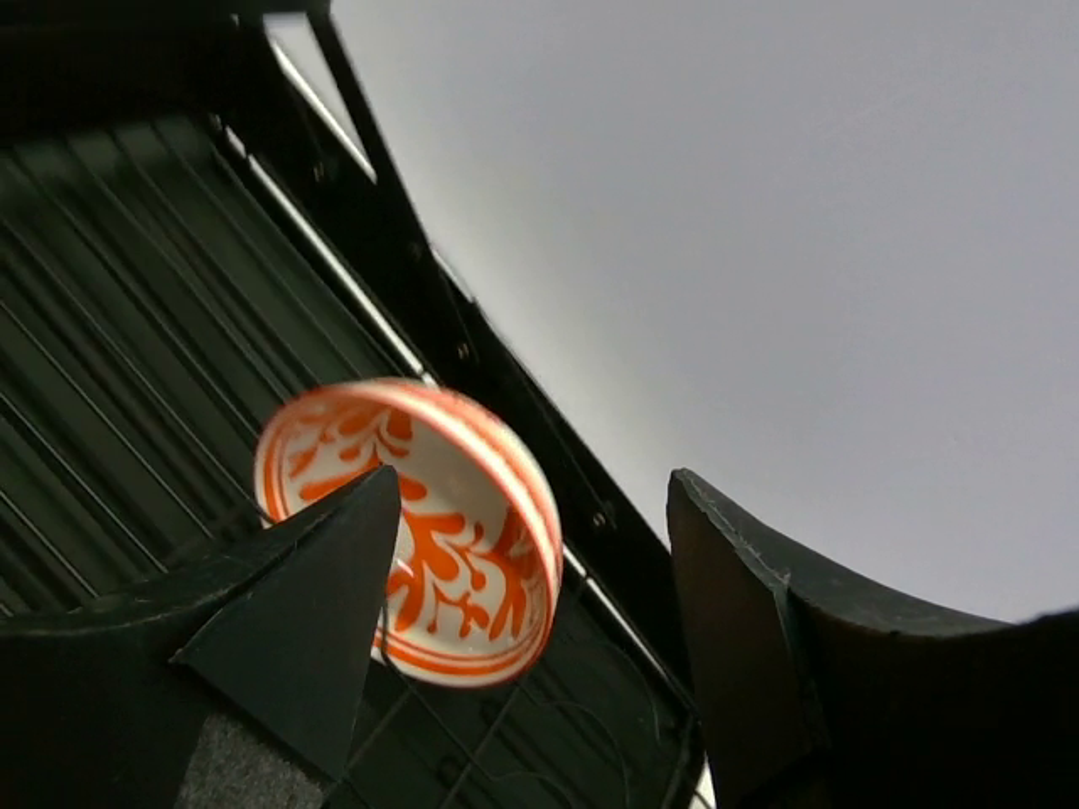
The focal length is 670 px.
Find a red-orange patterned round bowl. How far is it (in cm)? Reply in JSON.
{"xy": [474, 582], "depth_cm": 25.5}
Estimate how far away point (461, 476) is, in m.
0.251
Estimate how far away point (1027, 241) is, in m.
0.260
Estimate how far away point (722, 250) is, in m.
0.326
